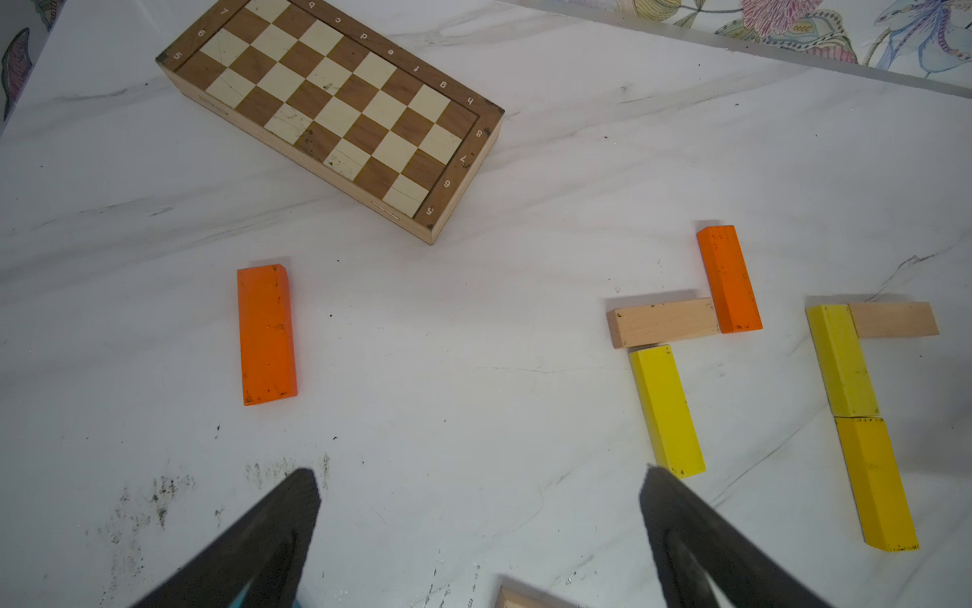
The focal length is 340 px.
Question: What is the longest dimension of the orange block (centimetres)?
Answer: 8.8 cm

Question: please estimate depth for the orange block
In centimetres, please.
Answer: 23.3 cm

